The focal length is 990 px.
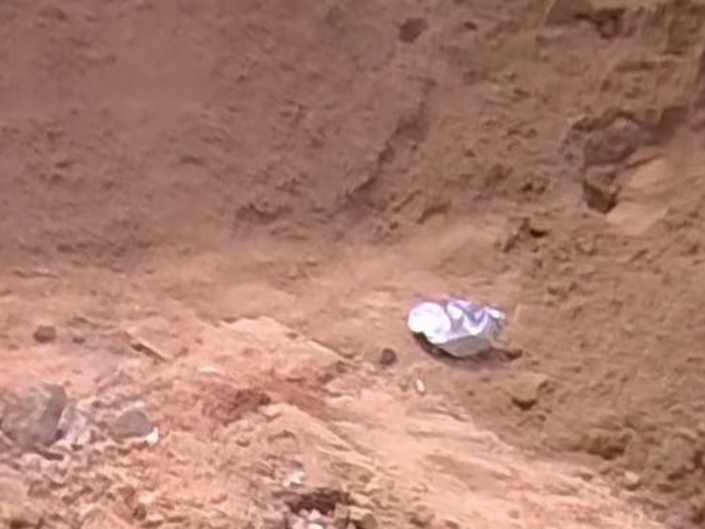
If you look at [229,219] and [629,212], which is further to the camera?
[229,219]

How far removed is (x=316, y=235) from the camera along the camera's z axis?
7.534 feet

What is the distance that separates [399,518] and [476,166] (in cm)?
140.7

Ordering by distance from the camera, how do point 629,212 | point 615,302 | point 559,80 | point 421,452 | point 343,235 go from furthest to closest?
1. point 559,80
2. point 343,235
3. point 629,212
4. point 615,302
5. point 421,452

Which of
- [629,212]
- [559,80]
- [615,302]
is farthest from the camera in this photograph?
[559,80]

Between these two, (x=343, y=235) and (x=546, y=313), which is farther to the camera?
(x=343, y=235)

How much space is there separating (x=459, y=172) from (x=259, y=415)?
1.22 metres

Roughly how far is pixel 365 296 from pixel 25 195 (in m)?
1.25

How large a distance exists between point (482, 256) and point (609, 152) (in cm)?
39.5

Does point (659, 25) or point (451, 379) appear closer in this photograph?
point (451, 379)

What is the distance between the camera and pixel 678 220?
1.89 meters

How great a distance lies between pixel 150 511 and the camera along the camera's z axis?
95.0 centimetres

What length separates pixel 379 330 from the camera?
6.309 feet

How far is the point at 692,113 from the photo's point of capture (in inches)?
85.85

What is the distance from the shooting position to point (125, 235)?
251.8 centimetres

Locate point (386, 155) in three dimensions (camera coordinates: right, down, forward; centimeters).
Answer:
(8.3, -26.6, 241.3)

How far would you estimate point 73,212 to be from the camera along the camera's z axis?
8.763ft

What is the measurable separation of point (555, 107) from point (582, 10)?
0.24 meters

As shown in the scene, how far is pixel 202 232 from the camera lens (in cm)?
238.4

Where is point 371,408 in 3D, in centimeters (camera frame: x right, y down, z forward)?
(2.5, 19.5, 135.0)

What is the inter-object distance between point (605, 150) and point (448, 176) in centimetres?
35.7

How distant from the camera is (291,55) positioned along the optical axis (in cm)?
267.3

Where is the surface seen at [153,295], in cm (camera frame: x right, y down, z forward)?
(-45.5, 7.1, 224.9)
